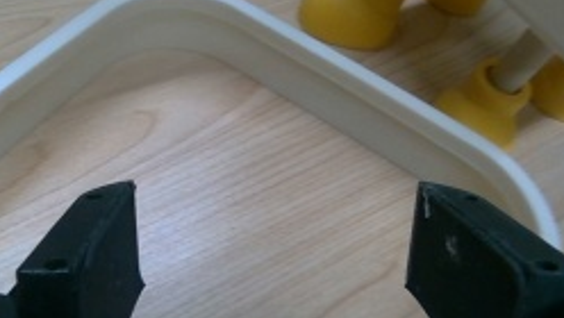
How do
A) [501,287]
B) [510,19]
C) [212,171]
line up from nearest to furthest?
[501,287] → [212,171] → [510,19]

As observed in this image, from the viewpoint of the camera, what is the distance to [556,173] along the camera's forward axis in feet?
0.73

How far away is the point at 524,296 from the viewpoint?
0.230ft

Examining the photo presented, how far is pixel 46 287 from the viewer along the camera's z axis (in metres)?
0.07

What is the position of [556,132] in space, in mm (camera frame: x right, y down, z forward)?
(122, -11, 238)

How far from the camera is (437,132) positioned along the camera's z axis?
179mm

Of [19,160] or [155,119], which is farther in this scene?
[155,119]

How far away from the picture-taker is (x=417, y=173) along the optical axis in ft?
0.67

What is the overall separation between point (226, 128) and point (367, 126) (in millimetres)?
55

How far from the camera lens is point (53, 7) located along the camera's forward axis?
205 millimetres

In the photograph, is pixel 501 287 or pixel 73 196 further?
pixel 73 196

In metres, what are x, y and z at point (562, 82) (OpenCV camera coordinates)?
(0.122, -0.033, 0.233)

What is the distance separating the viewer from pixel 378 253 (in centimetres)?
17.9

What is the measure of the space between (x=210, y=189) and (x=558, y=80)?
16.3cm

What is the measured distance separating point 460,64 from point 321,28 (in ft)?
0.23

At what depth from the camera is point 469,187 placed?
189 millimetres

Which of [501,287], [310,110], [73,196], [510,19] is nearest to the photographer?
[501,287]

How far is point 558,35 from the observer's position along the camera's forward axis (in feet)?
0.47

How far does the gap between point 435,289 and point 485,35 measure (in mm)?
209

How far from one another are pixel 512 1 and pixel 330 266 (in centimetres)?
9.7

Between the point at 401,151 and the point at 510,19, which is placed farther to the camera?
the point at 510,19

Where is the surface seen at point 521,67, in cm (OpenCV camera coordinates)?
(8.6, -3.3, 19.2)

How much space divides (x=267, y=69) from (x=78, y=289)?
0.15 m
